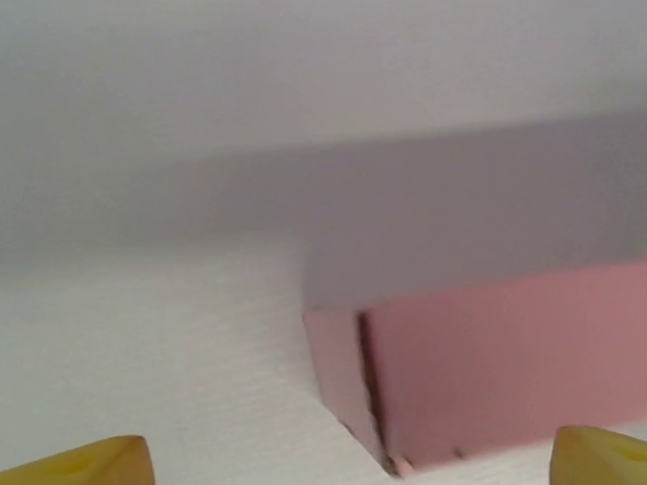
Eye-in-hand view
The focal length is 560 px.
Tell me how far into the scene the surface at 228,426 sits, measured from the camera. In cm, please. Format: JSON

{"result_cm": 22.4}

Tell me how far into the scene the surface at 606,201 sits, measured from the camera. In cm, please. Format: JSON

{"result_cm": 26.3}

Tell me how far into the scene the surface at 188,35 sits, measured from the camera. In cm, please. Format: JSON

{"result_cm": 23.8}

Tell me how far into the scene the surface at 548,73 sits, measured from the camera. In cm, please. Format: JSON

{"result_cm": 26.5}

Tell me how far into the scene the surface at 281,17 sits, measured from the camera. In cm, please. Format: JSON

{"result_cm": 24.5}

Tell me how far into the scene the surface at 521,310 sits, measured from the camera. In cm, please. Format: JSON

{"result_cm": 14.3}

